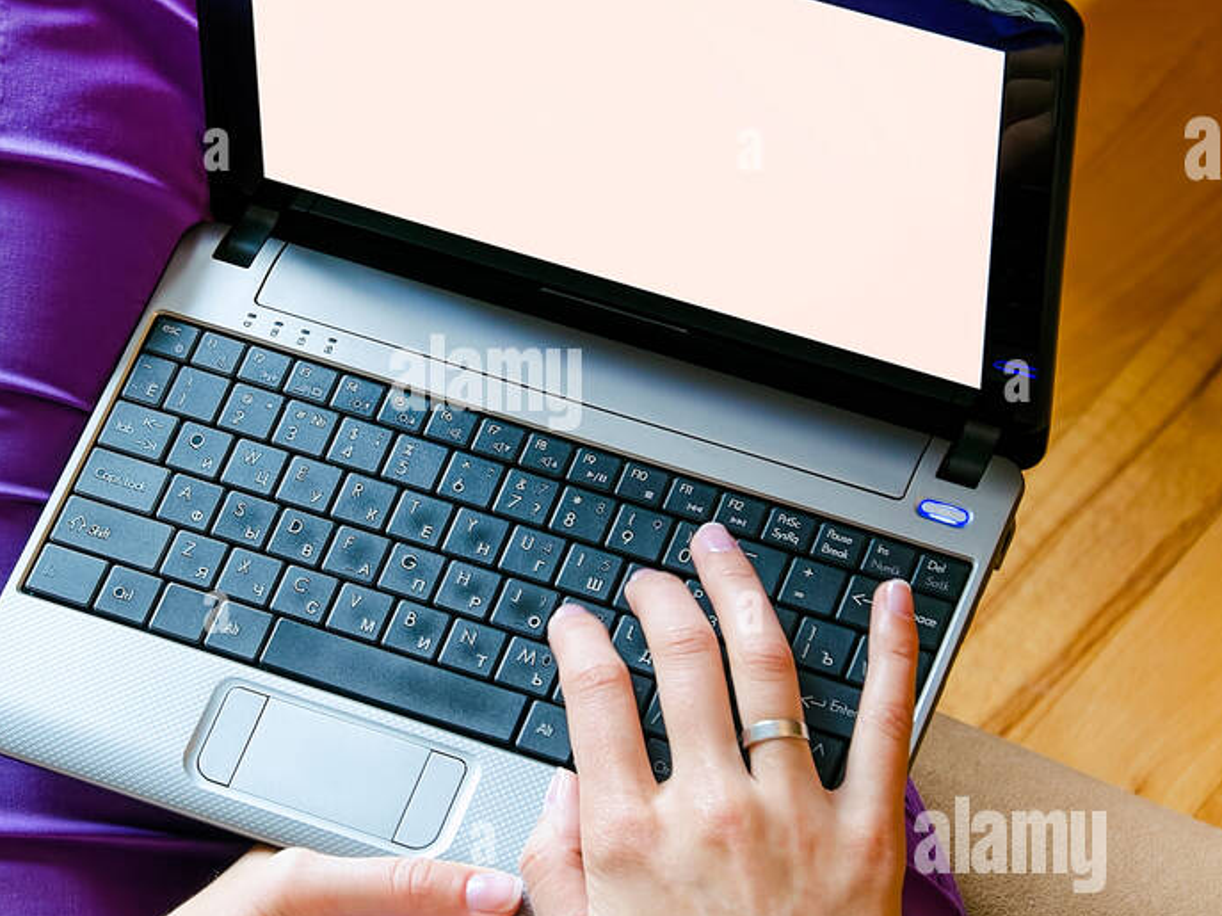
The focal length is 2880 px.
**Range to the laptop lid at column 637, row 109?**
About 80.9 cm.

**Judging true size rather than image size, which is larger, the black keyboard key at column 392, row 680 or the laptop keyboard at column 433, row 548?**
The laptop keyboard is the bigger object.

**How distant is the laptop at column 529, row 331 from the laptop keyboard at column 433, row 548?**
The distance is about 7.5 cm.

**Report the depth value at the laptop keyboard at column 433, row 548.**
That's 83.7 cm.

